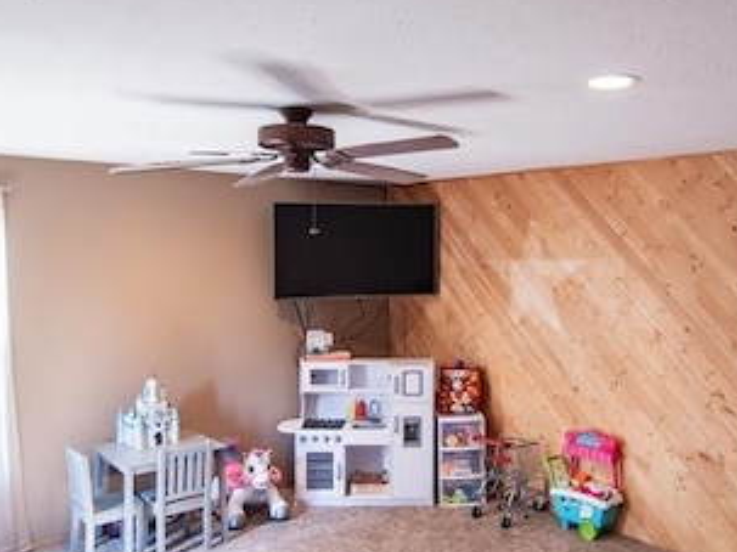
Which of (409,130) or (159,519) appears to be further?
(159,519)

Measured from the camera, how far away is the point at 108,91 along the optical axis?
246 cm

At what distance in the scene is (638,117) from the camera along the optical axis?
2.71m

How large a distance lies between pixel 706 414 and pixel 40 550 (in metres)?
3.81

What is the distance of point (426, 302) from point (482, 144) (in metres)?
2.04

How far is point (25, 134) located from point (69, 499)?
7.22 ft

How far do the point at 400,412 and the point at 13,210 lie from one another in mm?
2624

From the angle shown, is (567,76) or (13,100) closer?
(567,76)

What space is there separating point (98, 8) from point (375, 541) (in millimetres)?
3427

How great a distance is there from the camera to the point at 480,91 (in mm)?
2346

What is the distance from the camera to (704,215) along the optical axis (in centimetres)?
362

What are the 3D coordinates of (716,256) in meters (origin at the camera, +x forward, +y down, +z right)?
(3.59, -0.11, 1.87)

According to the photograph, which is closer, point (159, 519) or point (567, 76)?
point (567, 76)

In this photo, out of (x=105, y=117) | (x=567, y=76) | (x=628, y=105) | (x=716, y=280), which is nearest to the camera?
(x=567, y=76)

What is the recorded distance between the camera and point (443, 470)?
188 inches

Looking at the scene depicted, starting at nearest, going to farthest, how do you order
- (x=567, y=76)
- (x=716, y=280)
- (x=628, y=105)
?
1. (x=567, y=76)
2. (x=628, y=105)
3. (x=716, y=280)

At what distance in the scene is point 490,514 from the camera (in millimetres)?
4546

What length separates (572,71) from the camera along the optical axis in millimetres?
2046

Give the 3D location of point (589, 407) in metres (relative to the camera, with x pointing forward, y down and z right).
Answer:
(4.30, 0.82, 1.40)

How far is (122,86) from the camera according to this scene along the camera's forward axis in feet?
7.82

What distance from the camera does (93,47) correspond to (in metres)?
1.95

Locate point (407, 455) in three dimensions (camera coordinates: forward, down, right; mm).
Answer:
(4818, 1210, 287)

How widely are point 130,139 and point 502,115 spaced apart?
6.05 feet
